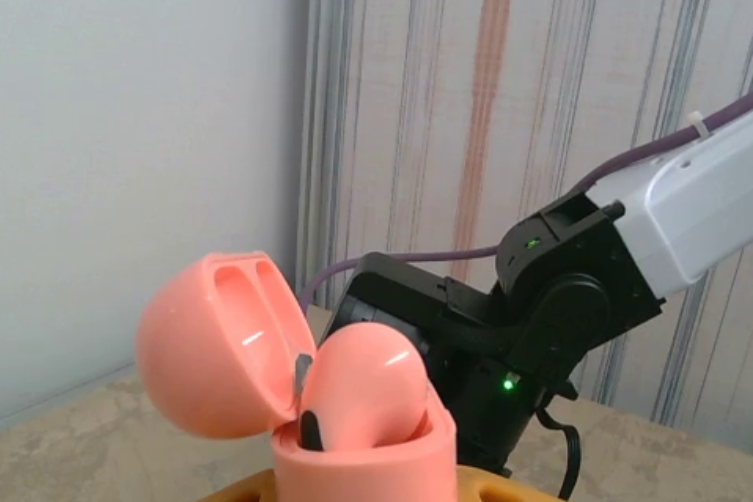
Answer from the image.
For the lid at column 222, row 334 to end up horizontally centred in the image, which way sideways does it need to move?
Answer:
right
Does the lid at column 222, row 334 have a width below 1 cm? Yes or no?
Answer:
no
